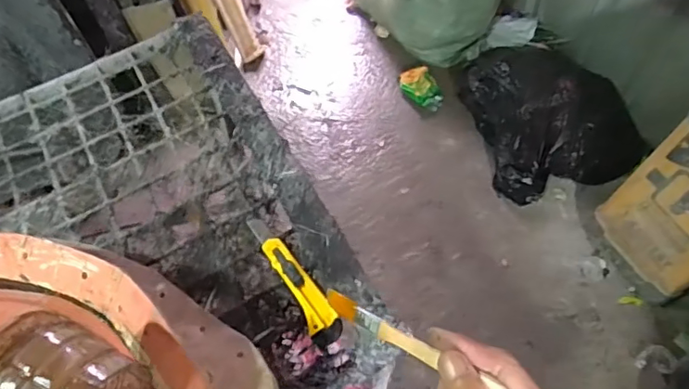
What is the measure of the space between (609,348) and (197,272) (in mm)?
1163

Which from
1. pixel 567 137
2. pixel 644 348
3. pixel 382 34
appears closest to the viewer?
pixel 644 348

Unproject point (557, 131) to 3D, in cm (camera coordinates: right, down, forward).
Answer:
(68.1, -20.2, 169.3)

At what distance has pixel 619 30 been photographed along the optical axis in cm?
167.0

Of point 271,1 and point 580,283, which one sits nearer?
point 580,283

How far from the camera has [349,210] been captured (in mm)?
1668

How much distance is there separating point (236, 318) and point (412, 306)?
941mm

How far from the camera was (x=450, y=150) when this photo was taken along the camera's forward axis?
1775 mm

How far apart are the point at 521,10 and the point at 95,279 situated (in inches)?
76.19

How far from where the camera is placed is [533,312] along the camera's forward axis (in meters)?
1.524

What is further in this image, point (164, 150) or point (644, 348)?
point (644, 348)

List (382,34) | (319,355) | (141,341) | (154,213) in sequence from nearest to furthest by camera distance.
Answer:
1. (141,341)
2. (319,355)
3. (154,213)
4. (382,34)

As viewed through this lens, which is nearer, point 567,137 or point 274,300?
point 274,300

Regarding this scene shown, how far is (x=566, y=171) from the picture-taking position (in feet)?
5.541

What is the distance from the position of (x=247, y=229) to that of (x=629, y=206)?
44.90 inches

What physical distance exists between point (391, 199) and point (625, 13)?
919mm

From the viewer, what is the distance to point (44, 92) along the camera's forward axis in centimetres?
81.6

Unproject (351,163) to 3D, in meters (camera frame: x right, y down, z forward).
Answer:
(0.024, -0.101, 1.748)

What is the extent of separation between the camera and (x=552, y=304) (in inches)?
59.79

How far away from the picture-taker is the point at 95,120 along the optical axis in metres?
0.792

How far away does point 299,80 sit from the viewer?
1944mm

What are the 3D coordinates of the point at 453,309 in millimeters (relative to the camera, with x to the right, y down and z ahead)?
(297, 312, 1444)

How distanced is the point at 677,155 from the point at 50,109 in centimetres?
129.1
